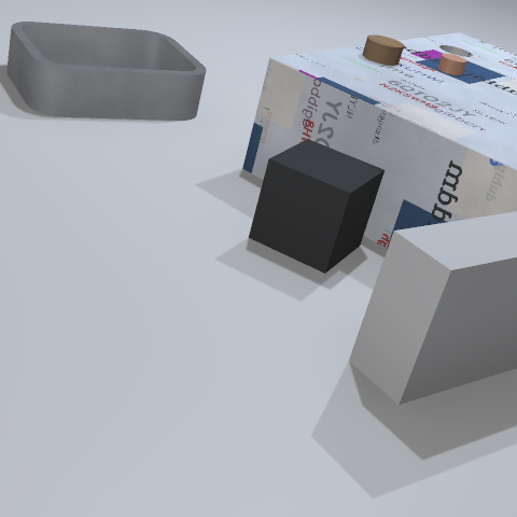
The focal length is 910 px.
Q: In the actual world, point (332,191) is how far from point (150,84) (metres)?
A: 0.179
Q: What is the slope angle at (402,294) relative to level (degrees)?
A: 90
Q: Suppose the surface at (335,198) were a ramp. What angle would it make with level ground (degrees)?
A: 90
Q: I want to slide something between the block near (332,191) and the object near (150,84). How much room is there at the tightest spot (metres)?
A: 0.125
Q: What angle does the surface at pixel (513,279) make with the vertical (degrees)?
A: 0
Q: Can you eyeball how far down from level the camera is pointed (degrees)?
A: 28
